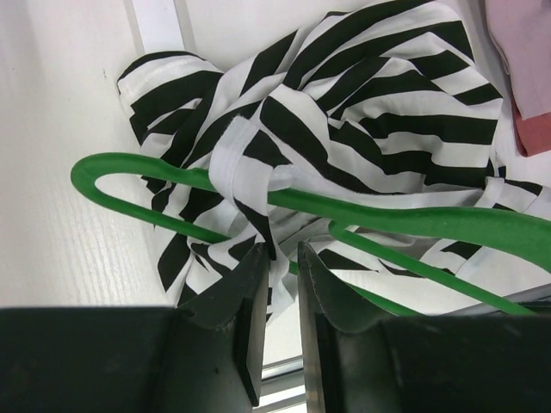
(1) Say the depth of the spot at pixel [421, 240]. Use centimetres. Tell me briefly.
Solution: It's 28.1 cm away.
(2) Distance from the spot at pixel [361, 305] to the spot at pixel [30, 249] in centimetres? Tell me briefly.
Solution: 28.5 cm
(3) Could you estimate how far the spot at pixel [30, 249] is from the camera in centimetres? Tell me briefly.
Solution: The depth is 26.4 cm.
(4) Depth reading at the spot at pixel [536, 35] in centimetres? Tell me briefly.
Solution: I'd estimate 28.9 cm.
(5) Estimate how far the spot at pixel [184, 35] lies from the spot at pixel [306, 182] in the physical scene. Use centimetres. Tell me briefly.
Solution: Close to 18.0 cm.
(6) Give the depth of the spot at pixel [361, 305] relative to the camera. Use centimetres. Tell me briefly.
Solution: The camera is 7.9 cm from the spot at pixel [361, 305].
(7) Depth estimate for the spot at pixel [306, 182], please. Use centimetres. Tell me briefly.
Solution: Maybe 14.9 cm.
(8) Is the spot at pixel [184, 35] in excess of 50 cm from the lens? (yes/no)
Solution: No.
